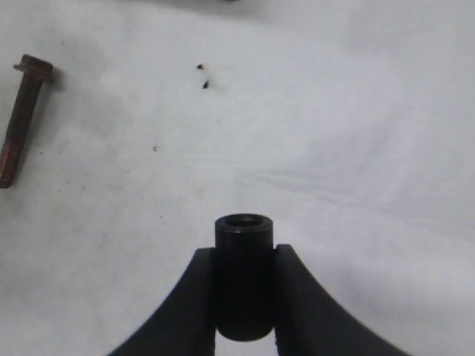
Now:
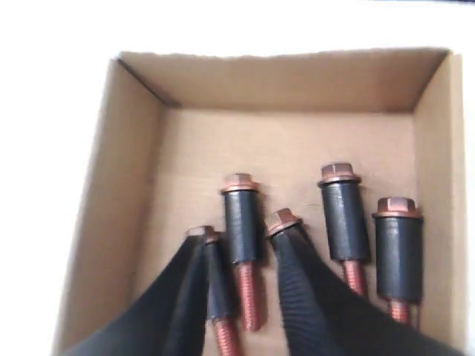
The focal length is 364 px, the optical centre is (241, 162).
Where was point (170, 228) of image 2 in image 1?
out of view
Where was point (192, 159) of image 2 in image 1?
out of view
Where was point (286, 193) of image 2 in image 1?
out of view
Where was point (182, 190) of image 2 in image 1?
out of view
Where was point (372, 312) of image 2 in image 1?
on the gripper
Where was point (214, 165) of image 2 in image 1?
out of view
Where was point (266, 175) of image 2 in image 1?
out of view
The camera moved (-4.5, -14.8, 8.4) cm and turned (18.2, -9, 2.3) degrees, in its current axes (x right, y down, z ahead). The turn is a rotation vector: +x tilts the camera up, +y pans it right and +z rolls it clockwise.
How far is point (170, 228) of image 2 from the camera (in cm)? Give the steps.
Same point in image 1: out of view, so can't triangulate
Depth ~ 19.1 cm
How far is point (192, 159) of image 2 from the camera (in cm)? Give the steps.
Same point in image 1: out of view, so can't triangulate
Depth ~ 19.9 cm
